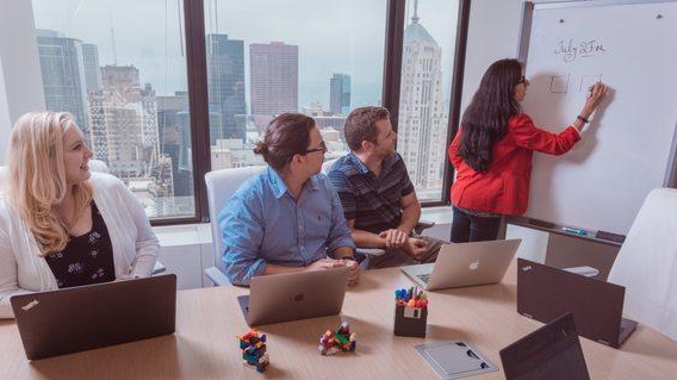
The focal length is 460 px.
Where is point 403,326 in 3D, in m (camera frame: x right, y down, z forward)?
(0.17, 0.37, 1.22)

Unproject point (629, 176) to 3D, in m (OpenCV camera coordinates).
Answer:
(1.37, -0.06, 2.14)

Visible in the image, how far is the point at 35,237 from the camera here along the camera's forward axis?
135 cm

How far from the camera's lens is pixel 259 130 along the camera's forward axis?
9.40 ft

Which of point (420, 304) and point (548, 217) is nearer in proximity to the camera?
point (420, 304)

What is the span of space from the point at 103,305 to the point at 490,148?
1902 mm

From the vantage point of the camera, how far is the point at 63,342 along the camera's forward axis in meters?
1.06

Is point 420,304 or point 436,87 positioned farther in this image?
point 436,87

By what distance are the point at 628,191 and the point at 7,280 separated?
2.47 metres

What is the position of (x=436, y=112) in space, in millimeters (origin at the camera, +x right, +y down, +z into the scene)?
(717, -564, 3336)

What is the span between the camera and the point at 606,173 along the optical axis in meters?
2.21

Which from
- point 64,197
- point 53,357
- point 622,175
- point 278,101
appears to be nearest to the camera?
point 53,357

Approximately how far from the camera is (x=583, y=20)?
221 cm

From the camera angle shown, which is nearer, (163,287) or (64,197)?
(163,287)

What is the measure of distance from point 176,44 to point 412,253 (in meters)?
1.75

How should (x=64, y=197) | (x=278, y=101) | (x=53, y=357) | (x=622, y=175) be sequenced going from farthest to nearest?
(x=278, y=101) → (x=622, y=175) → (x=64, y=197) → (x=53, y=357)

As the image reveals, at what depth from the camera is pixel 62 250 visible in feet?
4.69

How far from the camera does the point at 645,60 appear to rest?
6.72 ft

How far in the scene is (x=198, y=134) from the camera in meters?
2.72

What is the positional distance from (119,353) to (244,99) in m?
1.94

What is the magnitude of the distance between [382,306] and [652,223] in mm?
1007

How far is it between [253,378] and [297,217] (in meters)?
0.72

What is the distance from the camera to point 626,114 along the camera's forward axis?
6.95ft
